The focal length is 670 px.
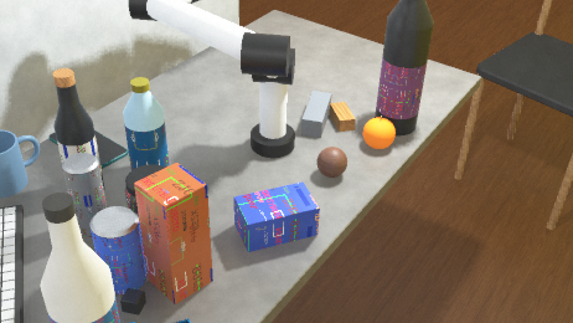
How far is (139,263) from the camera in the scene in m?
0.986

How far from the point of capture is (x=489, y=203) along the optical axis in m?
2.336

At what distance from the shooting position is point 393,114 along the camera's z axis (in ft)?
4.381

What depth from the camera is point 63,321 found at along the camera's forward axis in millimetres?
764

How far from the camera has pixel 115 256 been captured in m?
0.952

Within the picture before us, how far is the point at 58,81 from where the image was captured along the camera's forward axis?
105.2 centimetres

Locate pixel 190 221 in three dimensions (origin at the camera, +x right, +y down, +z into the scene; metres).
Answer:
(-0.131, 0.083, 0.928)

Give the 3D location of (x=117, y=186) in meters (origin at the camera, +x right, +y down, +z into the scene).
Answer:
(-0.298, 0.045, 1.207)

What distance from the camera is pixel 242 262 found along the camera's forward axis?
1.062 m

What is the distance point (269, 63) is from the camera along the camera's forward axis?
1.041 meters

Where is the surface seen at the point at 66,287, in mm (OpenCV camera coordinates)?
(-239, 137, 742)

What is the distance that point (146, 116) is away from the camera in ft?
3.729
